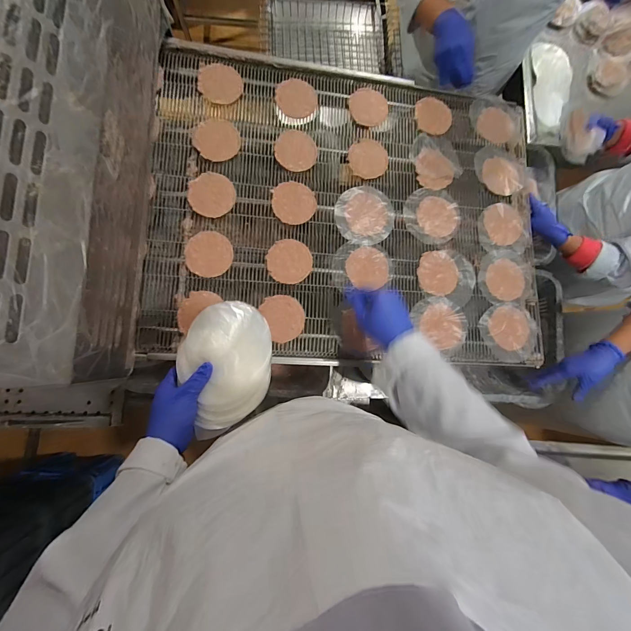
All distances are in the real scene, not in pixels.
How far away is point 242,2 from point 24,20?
6.590 feet

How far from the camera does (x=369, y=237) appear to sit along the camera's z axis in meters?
0.631

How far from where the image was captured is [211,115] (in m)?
0.624

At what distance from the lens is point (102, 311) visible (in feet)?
1.345

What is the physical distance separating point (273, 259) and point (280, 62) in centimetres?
42.5

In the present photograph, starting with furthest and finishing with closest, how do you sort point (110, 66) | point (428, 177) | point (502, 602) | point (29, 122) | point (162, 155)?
point (428, 177), point (162, 155), point (110, 66), point (29, 122), point (502, 602)

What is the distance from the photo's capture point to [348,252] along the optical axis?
62.1 cm

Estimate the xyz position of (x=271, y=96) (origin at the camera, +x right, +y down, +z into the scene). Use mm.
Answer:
(-90, -449, 643)

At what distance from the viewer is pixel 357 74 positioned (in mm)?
694

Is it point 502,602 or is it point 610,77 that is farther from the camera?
point 610,77

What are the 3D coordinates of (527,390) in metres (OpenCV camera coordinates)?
(0.606, 0.215, 0.893)

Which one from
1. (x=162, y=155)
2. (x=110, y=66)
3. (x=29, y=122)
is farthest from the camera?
(x=162, y=155)

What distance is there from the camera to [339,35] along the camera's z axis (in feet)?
3.506

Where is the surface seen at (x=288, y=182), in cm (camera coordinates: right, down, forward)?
(-5.4, -26.6, 62.6)

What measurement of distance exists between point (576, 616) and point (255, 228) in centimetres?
60.5

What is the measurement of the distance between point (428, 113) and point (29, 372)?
32.51 inches

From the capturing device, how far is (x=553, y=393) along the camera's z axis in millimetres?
841

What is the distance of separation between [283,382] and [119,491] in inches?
18.13

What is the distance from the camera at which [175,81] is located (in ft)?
2.047

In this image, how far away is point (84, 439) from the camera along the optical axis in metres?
1.514

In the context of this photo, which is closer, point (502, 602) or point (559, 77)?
point (502, 602)

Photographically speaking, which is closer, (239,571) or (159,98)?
(239,571)

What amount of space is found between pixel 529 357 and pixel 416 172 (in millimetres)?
456
